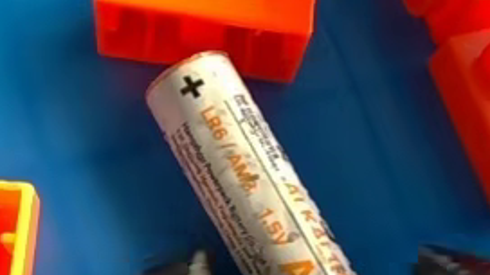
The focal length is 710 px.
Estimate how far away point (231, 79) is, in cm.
10.5
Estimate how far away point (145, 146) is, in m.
0.114
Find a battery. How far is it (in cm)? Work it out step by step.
Location: (290, 259)
Edges: (222, 236), (302, 189)
Apparent span = √((302 − 222)² + (236 − 189)²) = 93 px
True span ≈ 1.3 cm
Depth = focal length × true span / apparent span = 710 × 1.3 / 93 = 9.9 cm
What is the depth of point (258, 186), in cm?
10.0
